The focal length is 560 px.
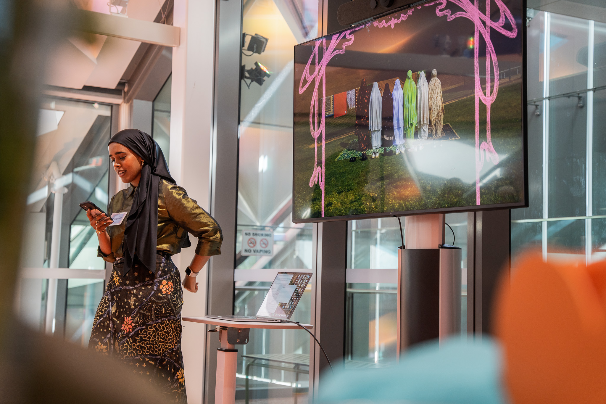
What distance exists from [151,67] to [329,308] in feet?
9.75

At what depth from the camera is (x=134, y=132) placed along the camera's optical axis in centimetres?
257

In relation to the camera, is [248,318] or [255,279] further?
[255,279]

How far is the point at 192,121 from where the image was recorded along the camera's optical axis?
3.61m

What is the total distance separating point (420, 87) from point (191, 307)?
2072 millimetres

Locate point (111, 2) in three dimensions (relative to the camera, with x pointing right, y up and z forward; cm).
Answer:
(-10, 11, 30)

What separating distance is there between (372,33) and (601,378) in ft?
7.25

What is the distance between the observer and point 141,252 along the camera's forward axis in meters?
2.39

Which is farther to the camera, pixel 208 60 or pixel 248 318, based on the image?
pixel 208 60

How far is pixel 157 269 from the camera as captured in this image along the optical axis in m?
2.47

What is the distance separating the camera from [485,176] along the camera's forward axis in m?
1.82

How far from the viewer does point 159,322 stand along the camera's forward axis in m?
2.43

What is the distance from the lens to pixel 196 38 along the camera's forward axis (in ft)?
12.2

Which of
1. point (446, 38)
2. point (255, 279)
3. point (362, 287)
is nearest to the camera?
point (446, 38)

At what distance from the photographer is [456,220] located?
242 cm

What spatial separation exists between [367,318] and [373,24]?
1.45m

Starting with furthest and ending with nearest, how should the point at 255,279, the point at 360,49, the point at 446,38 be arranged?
1. the point at 255,279
2. the point at 360,49
3. the point at 446,38

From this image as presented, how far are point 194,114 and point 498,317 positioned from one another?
3542 millimetres

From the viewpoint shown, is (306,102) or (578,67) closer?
(578,67)

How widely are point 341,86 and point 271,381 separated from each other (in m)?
1.86

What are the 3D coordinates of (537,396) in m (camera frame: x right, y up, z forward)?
(0.09, -0.08, 0.22)

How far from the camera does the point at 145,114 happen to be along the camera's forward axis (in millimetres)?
5527

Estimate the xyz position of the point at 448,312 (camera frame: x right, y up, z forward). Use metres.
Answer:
(0.50, -0.38, 1.92)
